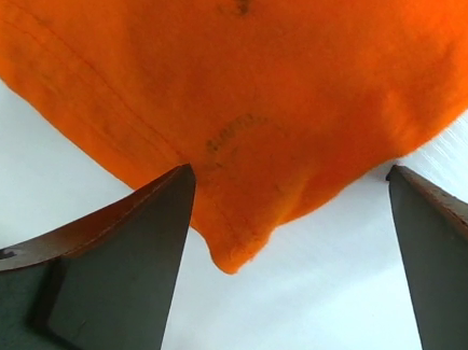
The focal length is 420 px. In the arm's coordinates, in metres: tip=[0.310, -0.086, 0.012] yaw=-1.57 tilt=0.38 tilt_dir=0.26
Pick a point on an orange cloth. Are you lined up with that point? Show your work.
Orange cloth: at (274, 26)
Spot straight below the gripper: (289, 175)
Error right in the picture ~ -0.004 m
Error up in the picture ~ 0.055 m
Picture right, in the arm's axes = (cos(yaw), sin(yaw)) = (cos(-1.57), sin(-1.57)) = (0.001, -1.000)
Picture up, in the arm's axes = (-sin(yaw), cos(yaw)) = (1.000, 0.001)
Move = error right * picture right + error up * picture up = -0.004 * (0.001, -1.000) + 0.055 * (1.000, 0.001) = (0.055, 0.004) m
Target = tip + move = (0.310, -0.086) + (0.055, 0.004) = (0.365, -0.082) m
Length of the move = sqrt(0.055**2 + 0.004**2) = 0.055 m
Lined up (within 0.02 m)? 0.055 >= 0.02, so no
